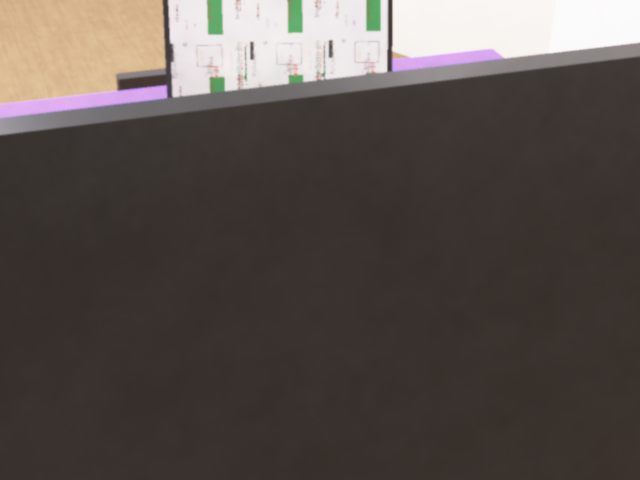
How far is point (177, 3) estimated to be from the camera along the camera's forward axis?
5.511 ft

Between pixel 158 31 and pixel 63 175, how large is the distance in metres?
3.924

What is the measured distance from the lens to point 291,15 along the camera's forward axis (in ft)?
5.614

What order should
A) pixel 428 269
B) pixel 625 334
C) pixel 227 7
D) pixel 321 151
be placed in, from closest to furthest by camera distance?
pixel 321 151
pixel 428 269
pixel 625 334
pixel 227 7

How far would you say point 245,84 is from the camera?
1.729m

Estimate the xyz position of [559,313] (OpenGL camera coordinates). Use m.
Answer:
(0.164, -0.050, -0.753)

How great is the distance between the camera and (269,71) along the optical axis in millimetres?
1729

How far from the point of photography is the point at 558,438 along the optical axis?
822mm

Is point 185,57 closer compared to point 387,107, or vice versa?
point 387,107

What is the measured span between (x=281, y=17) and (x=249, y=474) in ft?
3.620

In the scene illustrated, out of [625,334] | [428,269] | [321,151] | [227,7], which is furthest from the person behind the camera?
[227,7]

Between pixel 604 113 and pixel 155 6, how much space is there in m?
4.133

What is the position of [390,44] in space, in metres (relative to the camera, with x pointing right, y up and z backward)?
(0.112, 0.311, -1.748)

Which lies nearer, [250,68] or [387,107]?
[387,107]

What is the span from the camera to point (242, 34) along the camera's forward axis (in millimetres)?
1707

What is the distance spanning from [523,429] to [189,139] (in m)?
0.364

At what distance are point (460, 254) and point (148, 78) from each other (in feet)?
8.739

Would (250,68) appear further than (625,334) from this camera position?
Yes

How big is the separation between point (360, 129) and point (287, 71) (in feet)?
3.728

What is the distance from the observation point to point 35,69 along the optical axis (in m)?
4.016

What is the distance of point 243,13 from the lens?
169.9 centimetres

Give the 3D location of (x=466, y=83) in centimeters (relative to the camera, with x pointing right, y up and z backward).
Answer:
(8.4, 8.9, -62.8)

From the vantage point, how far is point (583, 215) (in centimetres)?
71.4
